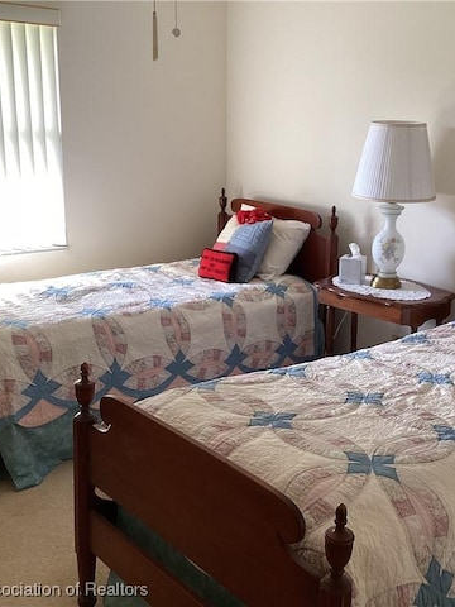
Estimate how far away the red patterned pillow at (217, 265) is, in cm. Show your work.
Opposite edges: (199, 262), (236, 268)
Physical span ≈ 20.3 cm
Span in the image = sqrt((236 - 199)^2 + (268 - 262)^2) = 37 px
Focal length ≈ 720 px
Depth = focal length * physical span / span in the image = 720 * 20.3 / 37 = 395.0 cm
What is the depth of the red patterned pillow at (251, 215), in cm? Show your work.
Opposite edges: (236, 218), (270, 214)
Physical span ≈ 19.5 cm
Span in the image = sqrt((270 - 236)^2 + (218 - 214)^2) = 34 px
Depth = focal length * physical span / span in the image = 720 * 19.5 / 34 = 412.9 cm
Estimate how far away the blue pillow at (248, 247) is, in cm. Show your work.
Opposite edges: (261, 221), (235, 282)
Physical span ≈ 36.0 cm
Span in the image = sqrt((261 - 235)^2 + (282 - 221)^2) = 66 px
Depth = focal length * physical span / span in the image = 720 * 36.0 / 66 = 392.7 cm
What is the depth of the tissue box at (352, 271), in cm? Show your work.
Opposite edges: (352, 255), (352, 284)
Physical span ≈ 14.7 cm
Span in the image = 284 - 255 = 29 px
Depth = focal length * physical span / span in the image = 720 * 14.7 / 29 = 365.0 cm
